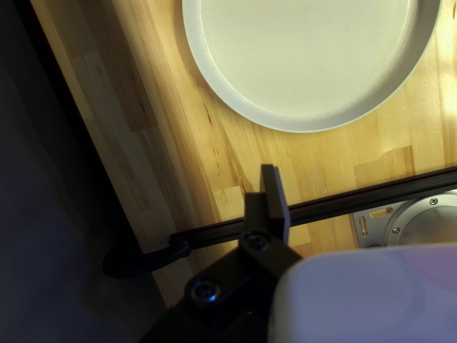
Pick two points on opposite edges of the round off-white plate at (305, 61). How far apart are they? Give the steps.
Actual size ≈ 22.3 cm
Edge pixels: (198, 66), (415, 66)
Apparent size = 415 - 198 = 217 px
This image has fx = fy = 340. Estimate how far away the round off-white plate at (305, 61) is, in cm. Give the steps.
Distance from the camera = focal length * actual size / apparent size = 340 * 22.3 / 217 = 34.9 cm
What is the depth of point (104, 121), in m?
0.40
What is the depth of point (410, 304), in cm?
6.6
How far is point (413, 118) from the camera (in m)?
0.38
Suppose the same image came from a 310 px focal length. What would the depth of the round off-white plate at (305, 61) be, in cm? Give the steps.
Distance from the camera = focal length * actual size / apparent size = 310 * 22.3 / 217 = 31.9 cm
